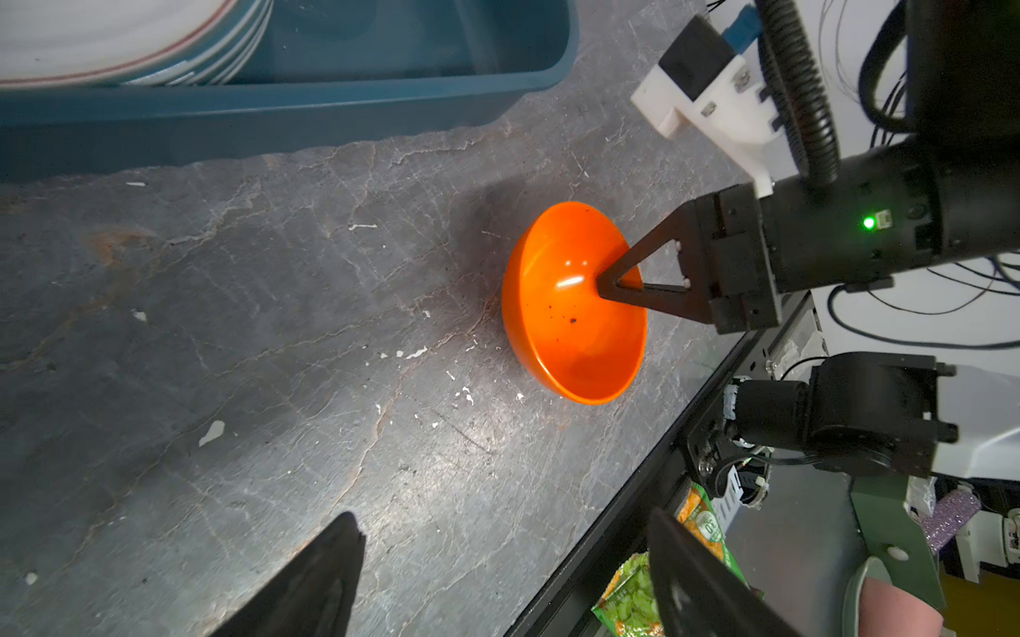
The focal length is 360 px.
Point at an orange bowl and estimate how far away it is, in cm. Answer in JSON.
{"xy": [579, 337], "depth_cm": 25.0}
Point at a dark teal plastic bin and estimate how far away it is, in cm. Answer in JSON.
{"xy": [359, 69], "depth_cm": 20.5}
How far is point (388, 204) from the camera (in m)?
0.210
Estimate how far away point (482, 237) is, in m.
0.243
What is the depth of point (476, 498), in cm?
22.3
